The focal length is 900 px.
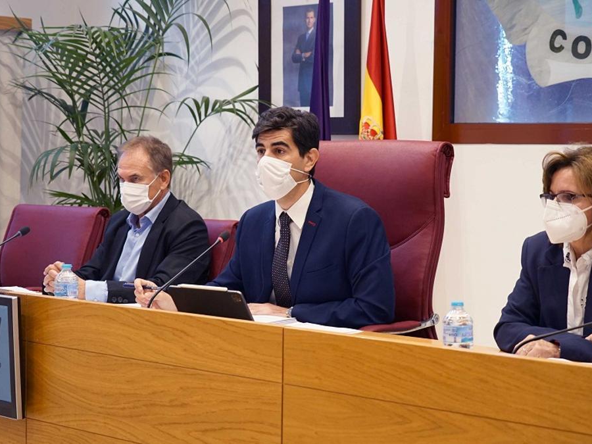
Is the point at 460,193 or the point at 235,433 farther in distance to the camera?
the point at 460,193

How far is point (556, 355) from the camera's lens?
2165mm

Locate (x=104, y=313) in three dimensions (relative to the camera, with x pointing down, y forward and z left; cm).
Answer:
(23, 230, 48)

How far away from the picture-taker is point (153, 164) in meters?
3.40

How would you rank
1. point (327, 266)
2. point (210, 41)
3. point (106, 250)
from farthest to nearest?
point (210, 41) > point (106, 250) > point (327, 266)

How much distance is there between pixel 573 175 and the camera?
2.37 meters

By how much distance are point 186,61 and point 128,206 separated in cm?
155

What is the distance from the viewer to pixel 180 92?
15.5 feet

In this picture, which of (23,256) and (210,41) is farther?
(210,41)

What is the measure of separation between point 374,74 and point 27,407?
6.76ft

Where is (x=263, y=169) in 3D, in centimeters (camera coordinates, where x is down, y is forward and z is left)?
(-17, 290, 10)

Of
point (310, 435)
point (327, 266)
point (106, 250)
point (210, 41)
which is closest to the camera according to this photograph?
point (310, 435)

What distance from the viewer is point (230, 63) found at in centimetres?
451

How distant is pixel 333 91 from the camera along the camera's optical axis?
410 cm

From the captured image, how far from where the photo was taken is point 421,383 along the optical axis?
5.88ft

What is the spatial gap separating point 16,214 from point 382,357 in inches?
96.2

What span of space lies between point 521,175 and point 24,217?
206 centimetres

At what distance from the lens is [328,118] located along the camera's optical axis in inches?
153

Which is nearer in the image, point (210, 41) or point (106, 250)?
point (106, 250)

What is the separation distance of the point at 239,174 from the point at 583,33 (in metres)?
1.80

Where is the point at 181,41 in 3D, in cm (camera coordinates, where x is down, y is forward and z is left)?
(-94, 470, 59)

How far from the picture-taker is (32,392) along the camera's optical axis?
2.43 m

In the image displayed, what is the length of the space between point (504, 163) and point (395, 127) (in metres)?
0.49
